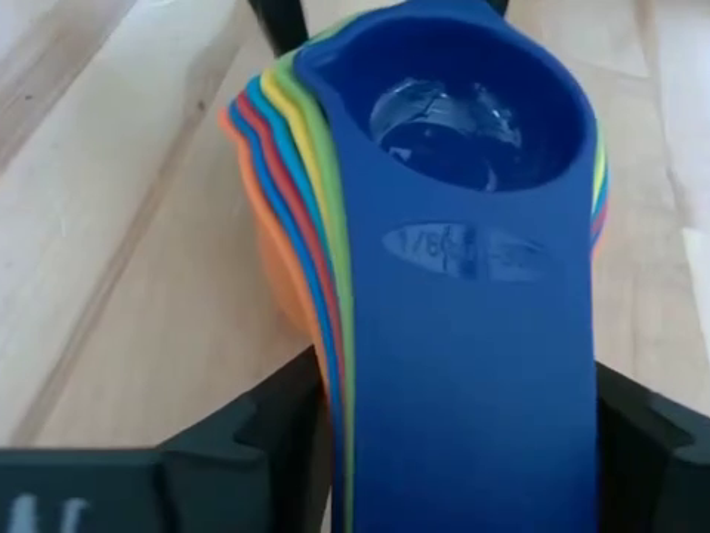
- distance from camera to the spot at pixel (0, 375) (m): 0.122
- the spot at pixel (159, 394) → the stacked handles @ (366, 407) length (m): 0.079
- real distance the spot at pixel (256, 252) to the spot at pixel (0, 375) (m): 0.071
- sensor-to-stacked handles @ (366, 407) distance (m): 0.066
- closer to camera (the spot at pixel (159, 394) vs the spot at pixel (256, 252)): spot at pixel (159, 394)
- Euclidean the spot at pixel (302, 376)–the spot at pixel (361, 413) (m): 0.018
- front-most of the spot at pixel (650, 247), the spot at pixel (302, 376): spot at pixel (302, 376)
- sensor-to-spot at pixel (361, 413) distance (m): 0.066
